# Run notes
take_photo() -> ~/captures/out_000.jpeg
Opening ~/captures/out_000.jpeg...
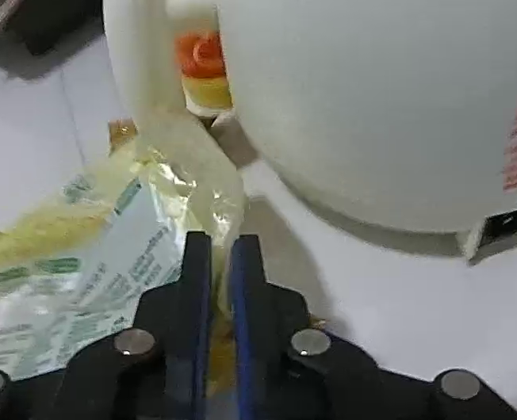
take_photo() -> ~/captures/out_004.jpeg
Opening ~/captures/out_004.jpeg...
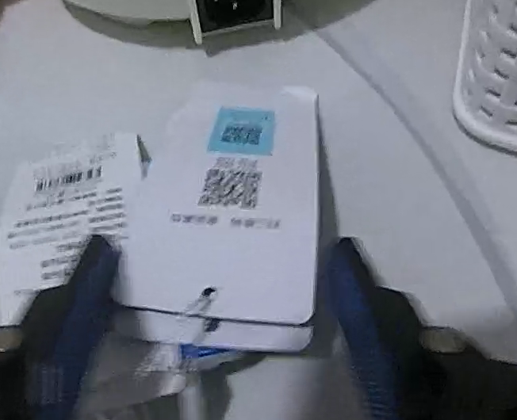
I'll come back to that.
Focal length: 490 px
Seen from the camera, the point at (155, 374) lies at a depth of 0.107 m.
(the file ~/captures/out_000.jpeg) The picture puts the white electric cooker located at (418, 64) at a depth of 0.116 m.
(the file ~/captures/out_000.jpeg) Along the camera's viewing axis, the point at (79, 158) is 0.274 m out.
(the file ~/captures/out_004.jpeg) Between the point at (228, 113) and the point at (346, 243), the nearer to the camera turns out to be the point at (346, 243).
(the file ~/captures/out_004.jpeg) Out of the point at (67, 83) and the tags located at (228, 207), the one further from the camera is the point at (67, 83).
